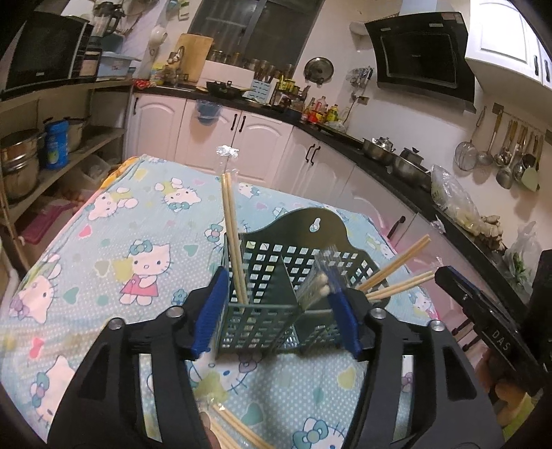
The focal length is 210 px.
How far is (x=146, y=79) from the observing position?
1323 millimetres

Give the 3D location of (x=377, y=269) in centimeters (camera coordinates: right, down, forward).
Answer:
(11.8, 5.7, 22.3)

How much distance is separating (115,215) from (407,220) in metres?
0.767

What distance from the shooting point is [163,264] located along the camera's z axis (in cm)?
26.9

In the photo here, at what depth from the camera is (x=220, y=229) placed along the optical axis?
1.251 ft

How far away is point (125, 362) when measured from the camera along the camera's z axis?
0.045 m

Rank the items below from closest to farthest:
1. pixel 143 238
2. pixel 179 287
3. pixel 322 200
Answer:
pixel 179 287
pixel 143 238
pixel 322 200

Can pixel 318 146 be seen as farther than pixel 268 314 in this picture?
Yes

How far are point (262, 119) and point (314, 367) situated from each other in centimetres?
151.9

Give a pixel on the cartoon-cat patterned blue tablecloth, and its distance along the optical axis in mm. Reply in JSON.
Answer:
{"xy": [104, 249], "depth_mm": 237}

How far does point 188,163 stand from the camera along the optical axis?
1.472 meters

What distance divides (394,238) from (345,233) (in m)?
0.516

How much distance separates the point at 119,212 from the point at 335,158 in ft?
3.142

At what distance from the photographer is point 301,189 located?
131.0cm

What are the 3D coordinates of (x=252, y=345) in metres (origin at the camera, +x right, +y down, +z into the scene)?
(-0.024, 0.132, 0.196)

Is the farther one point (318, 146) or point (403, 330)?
point (318, 146)

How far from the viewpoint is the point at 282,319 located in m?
0.170

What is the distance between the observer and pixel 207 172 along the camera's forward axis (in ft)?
5.099
